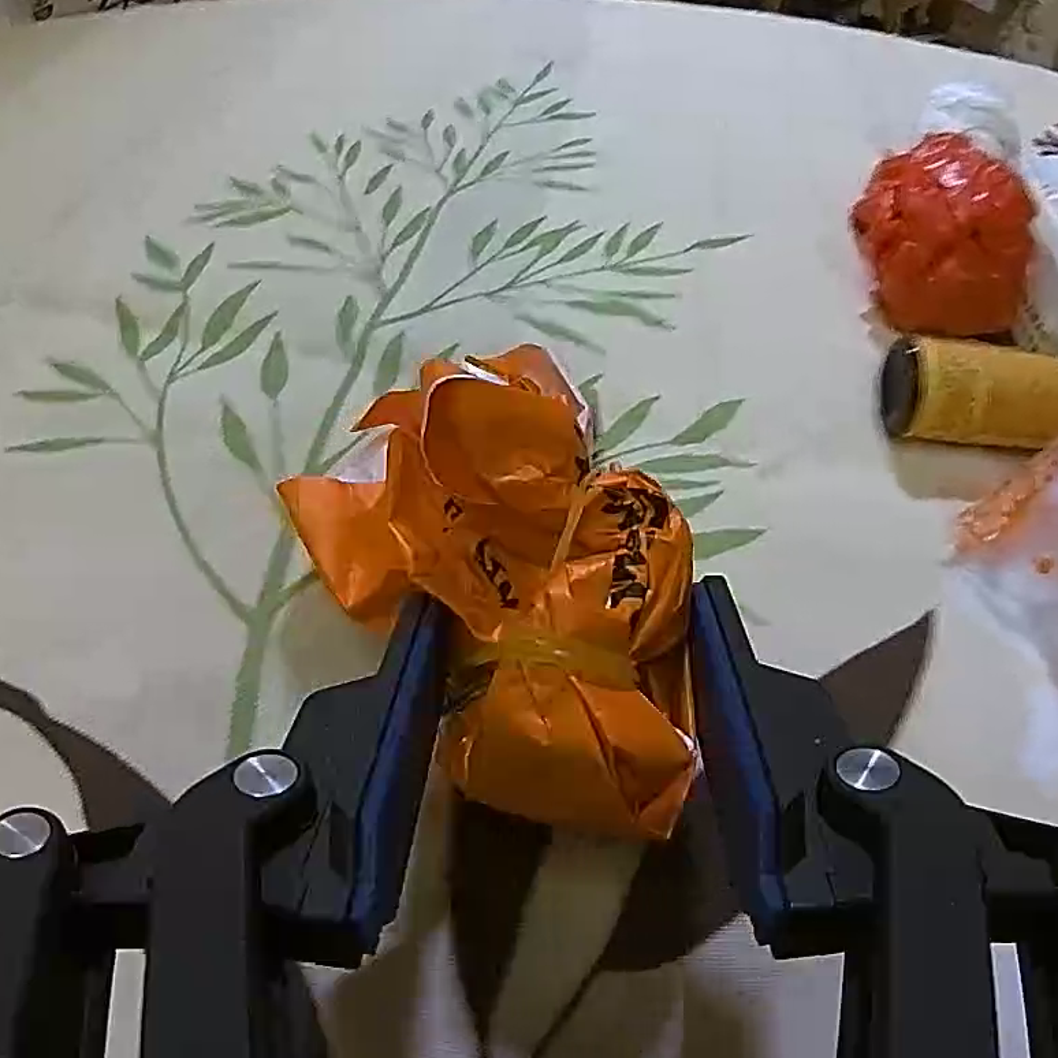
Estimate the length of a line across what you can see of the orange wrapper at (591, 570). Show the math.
True span ≈ 3.7 cm
Edge pixels: (454, 658), (680, 513)
Apparent span = √((680 - 454)² + (658 - 513)²) = 269 px
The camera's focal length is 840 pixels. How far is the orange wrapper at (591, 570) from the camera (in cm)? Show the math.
Depth = focal length · true span / apparent span = 840 · 3.7 / 269 = 11.6 cm
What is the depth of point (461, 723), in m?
0.106
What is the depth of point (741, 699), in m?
0.092
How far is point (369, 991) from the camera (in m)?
0.104
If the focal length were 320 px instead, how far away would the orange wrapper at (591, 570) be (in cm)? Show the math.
Depth = focal length · true span / apparent span = 320 · 3.7 / 269 = 4.4 cm
